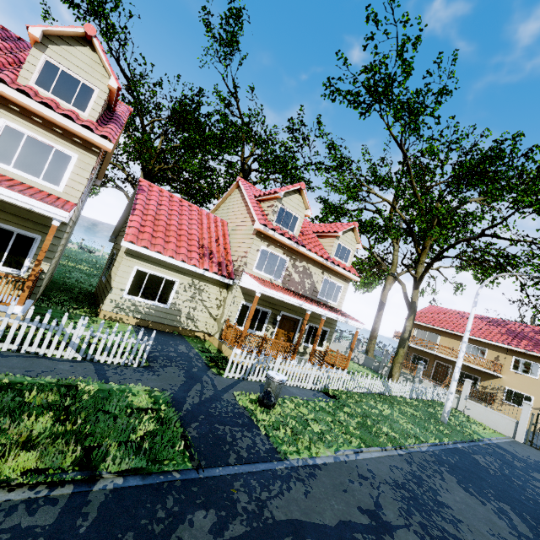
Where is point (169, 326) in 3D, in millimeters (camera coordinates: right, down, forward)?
(-4688, 2609, 12555)

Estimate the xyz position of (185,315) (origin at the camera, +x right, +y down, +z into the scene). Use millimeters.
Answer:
(-4053, 2158, 12906)

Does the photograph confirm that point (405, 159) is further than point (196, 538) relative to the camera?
Yes

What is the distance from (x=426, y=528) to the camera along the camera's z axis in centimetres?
536

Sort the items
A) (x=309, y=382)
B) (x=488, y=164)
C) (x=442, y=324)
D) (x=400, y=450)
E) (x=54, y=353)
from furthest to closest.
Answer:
(x=442, y=324) > (x=488, y=164) > (x=309, y=382) > (x=400, y=450) > (x=54, y=353)

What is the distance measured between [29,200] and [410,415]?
17.2 m

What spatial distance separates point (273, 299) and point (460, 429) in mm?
11985

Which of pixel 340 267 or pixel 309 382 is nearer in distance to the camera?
pixel 309 382

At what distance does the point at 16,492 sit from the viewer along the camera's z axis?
131 inches

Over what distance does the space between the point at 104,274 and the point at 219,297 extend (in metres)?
6.70

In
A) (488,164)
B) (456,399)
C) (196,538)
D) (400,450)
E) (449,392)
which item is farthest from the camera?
(456,399)

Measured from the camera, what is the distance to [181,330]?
12.9 meters

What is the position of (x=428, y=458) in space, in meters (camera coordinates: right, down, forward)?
(5.30, 6.32, 9.05)

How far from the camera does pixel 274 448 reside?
6312mm

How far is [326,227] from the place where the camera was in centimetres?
1827

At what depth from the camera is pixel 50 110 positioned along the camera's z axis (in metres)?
8.36

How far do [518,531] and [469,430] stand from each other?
10293mm

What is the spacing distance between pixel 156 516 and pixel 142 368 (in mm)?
4811

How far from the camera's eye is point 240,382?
9570 millimetres

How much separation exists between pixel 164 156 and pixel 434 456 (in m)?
34.3

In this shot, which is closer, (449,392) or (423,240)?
(449,392)

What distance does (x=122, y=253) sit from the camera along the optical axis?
1172 cm

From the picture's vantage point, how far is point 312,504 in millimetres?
4922
